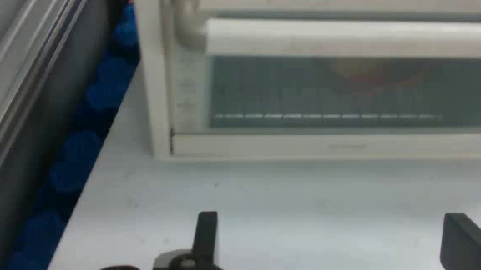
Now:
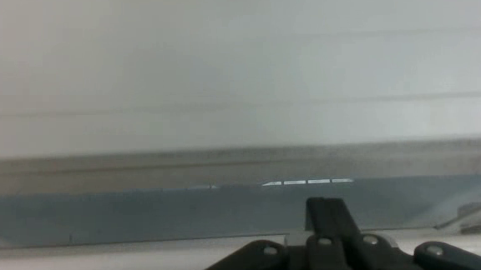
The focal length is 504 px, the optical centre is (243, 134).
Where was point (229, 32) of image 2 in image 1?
out of view
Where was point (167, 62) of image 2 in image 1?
out of view
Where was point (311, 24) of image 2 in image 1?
out of view
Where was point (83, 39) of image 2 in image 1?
out of view
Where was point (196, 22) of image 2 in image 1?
out of view
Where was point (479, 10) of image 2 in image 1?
out of view
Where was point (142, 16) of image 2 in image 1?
out of view
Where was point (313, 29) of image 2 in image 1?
out of view
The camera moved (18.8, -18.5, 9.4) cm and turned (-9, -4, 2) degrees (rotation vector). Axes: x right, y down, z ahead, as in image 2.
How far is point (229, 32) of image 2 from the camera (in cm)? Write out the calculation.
Same point in image 1: out of view, so can't triangulate
Depth ~ 24.3 cm
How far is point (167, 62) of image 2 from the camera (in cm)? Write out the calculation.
Same point in image 1: out of view, so can't triangulate
Depth ~ 23.8 cm
